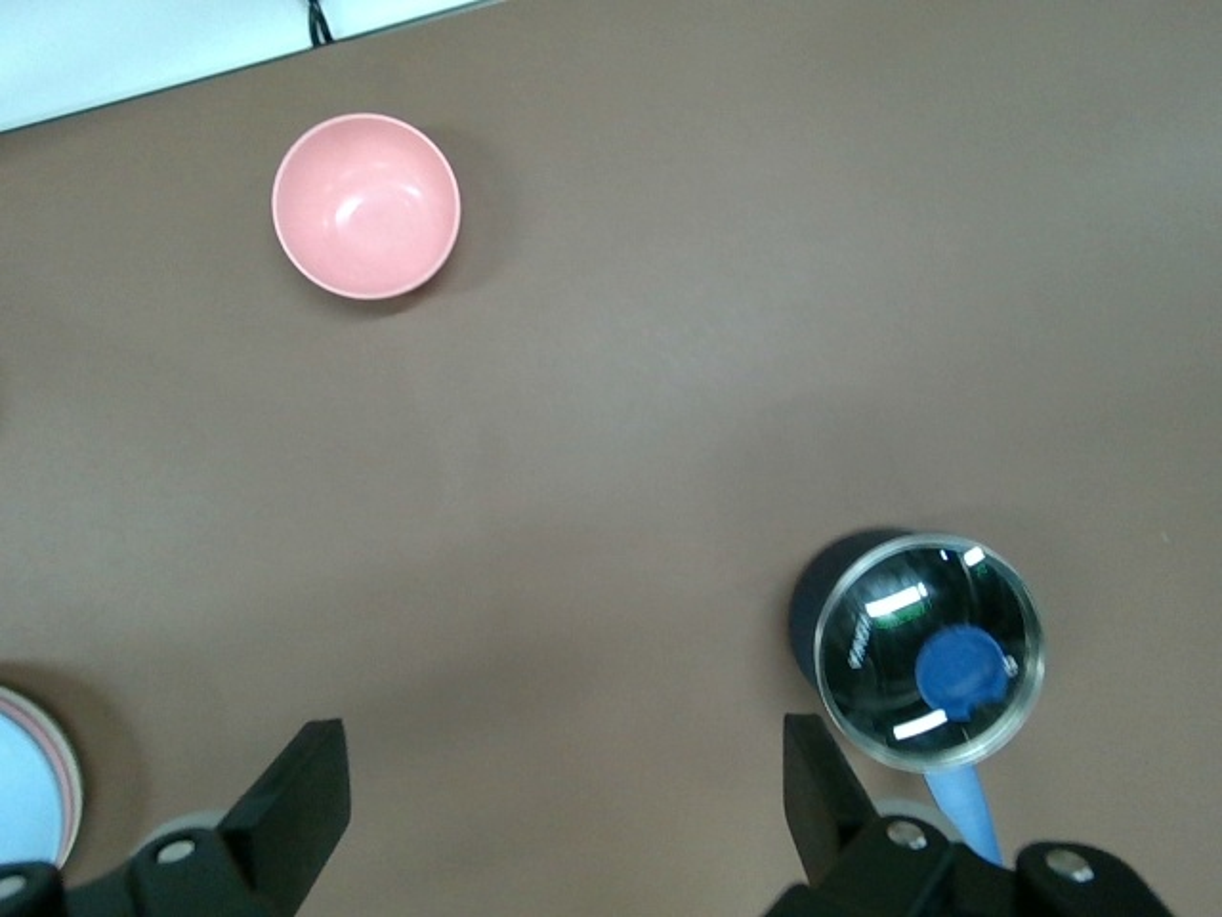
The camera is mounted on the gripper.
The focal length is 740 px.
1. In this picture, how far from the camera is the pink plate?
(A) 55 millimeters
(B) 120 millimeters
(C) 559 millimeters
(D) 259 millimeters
C
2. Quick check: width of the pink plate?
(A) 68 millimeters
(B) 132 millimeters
B
